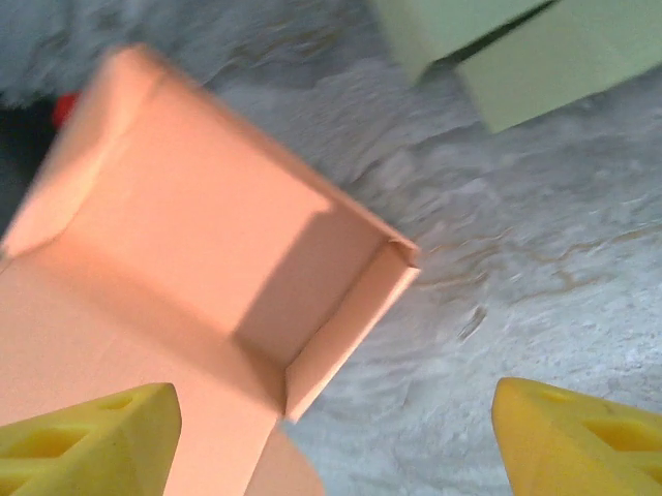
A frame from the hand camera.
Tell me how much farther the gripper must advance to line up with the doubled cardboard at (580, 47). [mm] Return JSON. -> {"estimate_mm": 92}
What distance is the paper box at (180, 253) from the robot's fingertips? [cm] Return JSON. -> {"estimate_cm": 14.8}
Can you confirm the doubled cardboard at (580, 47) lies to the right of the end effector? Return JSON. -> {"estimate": true}
